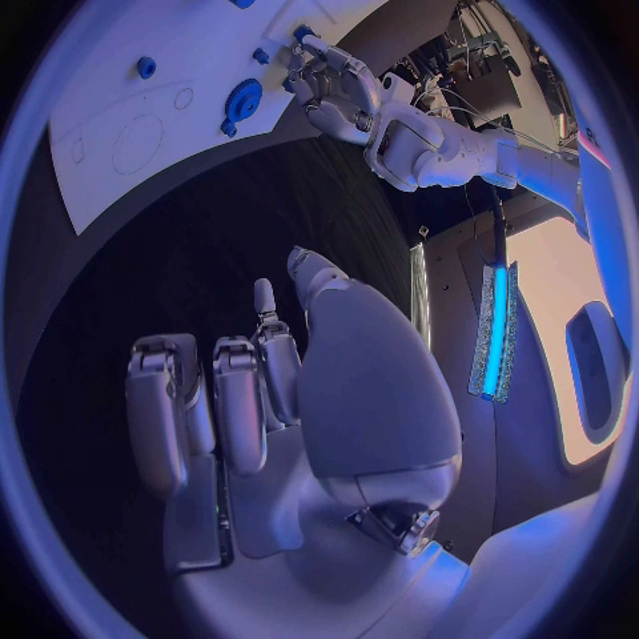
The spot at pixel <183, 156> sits 178 mm from the camera.
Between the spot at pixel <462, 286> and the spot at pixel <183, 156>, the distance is 2259 mm.
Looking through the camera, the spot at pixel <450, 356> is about 1333 mm away.
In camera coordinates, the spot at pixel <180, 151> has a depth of 166 mm.
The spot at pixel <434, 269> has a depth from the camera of 2042 mm.
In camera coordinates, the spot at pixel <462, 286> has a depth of 1550 mm.
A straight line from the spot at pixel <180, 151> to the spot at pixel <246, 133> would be 153 mm long.
